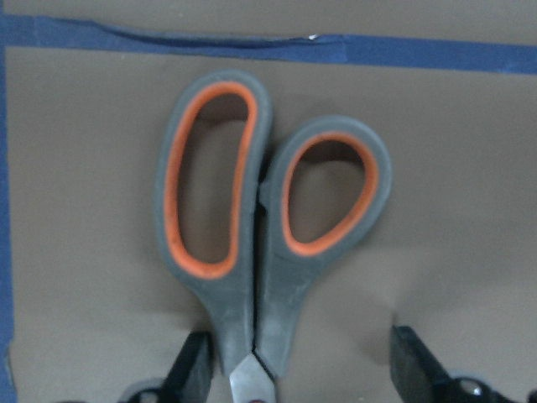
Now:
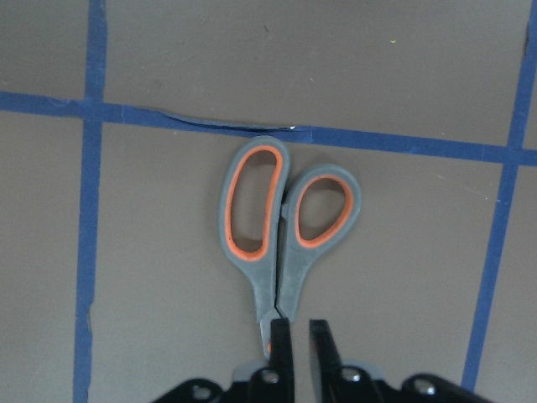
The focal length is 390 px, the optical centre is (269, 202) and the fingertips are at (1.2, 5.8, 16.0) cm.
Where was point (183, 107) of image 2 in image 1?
[134, 12]
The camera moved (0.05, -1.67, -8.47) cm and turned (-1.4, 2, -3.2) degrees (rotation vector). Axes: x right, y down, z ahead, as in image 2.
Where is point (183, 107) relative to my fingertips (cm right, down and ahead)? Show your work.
In image 1: (134, 12)
Lens distortion: small
Corrected for the turn = (134, 12) rotated by (1.4, -2, 3.2) degrees = (128, -10)
Parallax in y = -10 - 107 = -117 px
Pixels from centre = -10 - 202 = -212 px
Depth = (focal length × move down - pixels from centre × move ahead) / parallax = (390 × (-1.67) - (-212) × (-8.47)) / (-117) = (-651.3 - 1795.64) / (-117) = -2446.94 / (-117) = 20.9 cm
Right of the camera = (x - centre x) × depth / focal length = (183 - 269) × 20.9 / 390 = -4.6 cm
Down from the camera = (y - centre y) × depth / focal length = (107 - 202) × 20.9 / 390 = -5.1 cm
From the fingertips = (right, down, depth) - fingertips = (-4.6, -5.1, 20.9) - (1.2, 5.8, 16.0) = (-5.8, -10.9, 4.9) cm
Between the fingers? no
